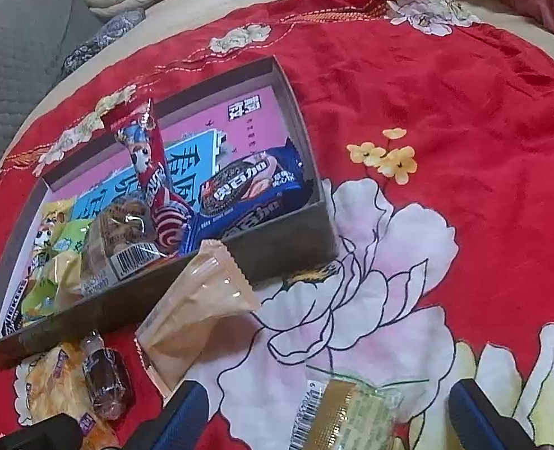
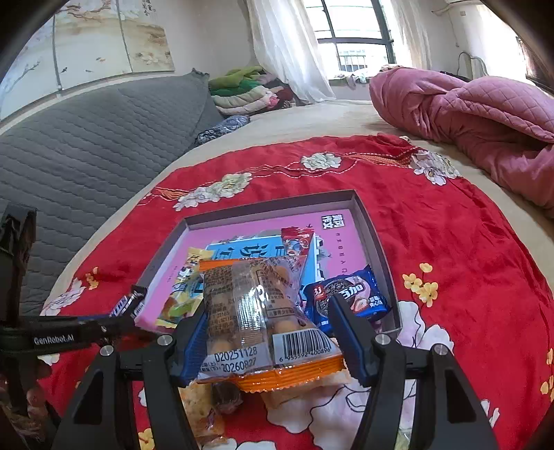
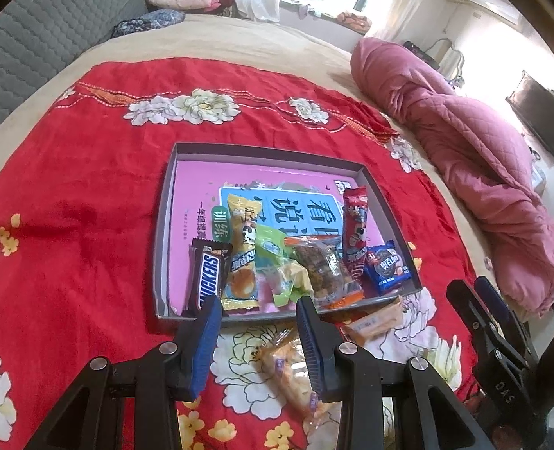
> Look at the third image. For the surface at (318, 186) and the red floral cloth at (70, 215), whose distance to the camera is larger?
the surface at (318, 186)
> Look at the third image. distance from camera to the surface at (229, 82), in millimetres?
465 millimetres
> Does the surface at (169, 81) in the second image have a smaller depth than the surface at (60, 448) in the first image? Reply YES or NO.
NO
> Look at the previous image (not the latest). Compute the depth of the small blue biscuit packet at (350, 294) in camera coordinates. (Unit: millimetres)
171 millimetres
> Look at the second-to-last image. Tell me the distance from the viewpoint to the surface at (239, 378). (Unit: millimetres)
79 millimetres
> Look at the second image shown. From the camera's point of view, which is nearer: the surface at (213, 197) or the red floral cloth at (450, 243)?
the red floral cloth at (450, 243)
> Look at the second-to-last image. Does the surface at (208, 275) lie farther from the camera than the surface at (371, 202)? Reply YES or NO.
NO
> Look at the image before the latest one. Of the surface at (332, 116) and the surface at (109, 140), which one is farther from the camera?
the surface at (332, 116)
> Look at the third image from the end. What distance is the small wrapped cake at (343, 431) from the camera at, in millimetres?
96 millimetres
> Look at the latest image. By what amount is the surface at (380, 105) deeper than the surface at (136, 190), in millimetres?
473 millimetres
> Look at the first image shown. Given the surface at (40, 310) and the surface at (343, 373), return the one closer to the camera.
the surface at (343, 373)
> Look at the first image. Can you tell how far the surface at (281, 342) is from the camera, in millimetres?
147 millimetres
